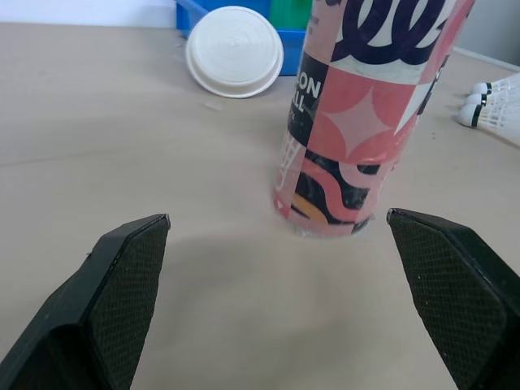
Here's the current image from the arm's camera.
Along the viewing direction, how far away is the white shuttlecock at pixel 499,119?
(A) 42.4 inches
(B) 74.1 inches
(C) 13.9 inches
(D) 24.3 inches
C
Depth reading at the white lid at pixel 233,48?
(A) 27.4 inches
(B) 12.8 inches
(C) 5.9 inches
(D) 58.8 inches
B
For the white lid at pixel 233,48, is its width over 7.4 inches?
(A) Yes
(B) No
B
